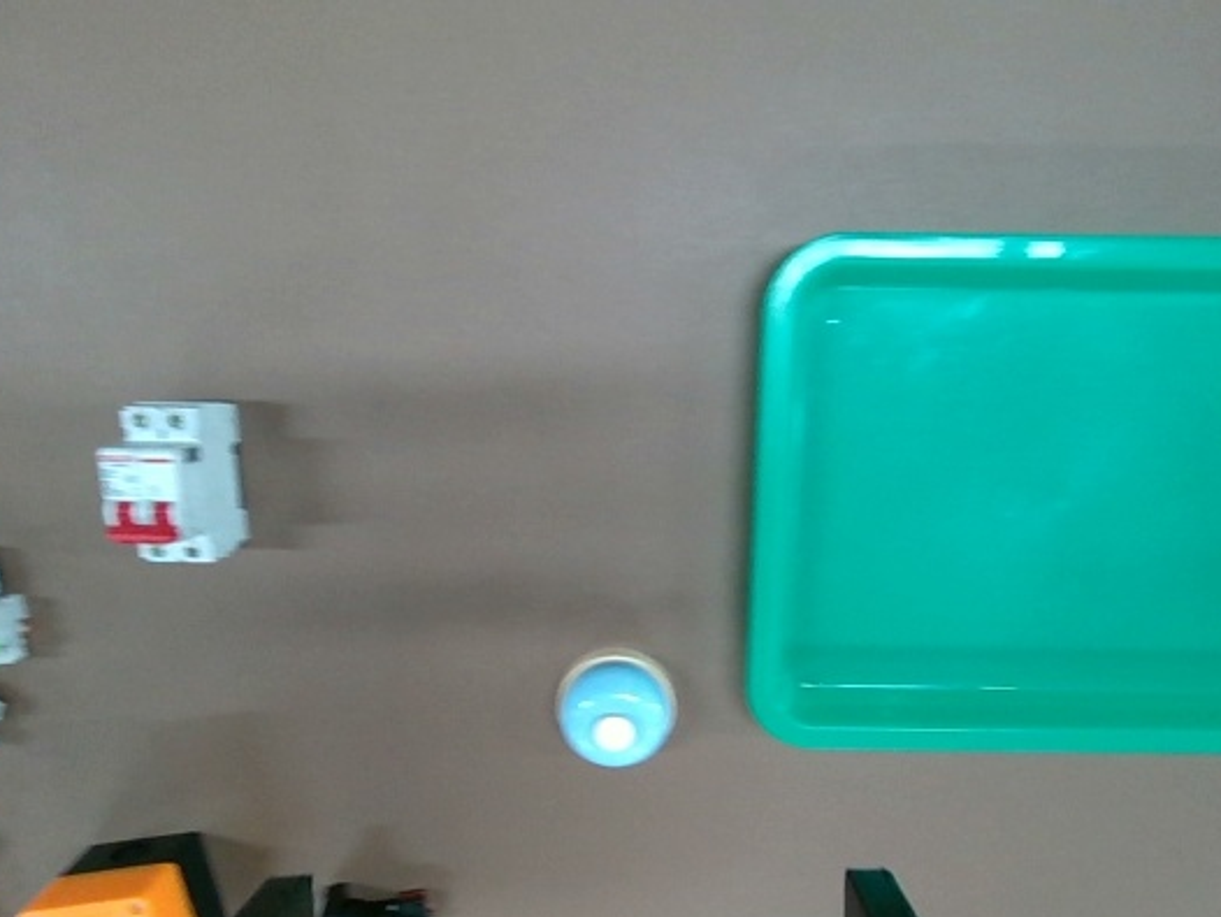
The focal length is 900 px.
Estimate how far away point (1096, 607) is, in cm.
49.5
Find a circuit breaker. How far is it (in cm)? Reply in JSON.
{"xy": [175, 477], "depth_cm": 41.5}
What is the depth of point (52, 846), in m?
0.544
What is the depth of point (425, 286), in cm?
45.2
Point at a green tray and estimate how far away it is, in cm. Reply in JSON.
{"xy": [1066, 723], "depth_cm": 49.0}
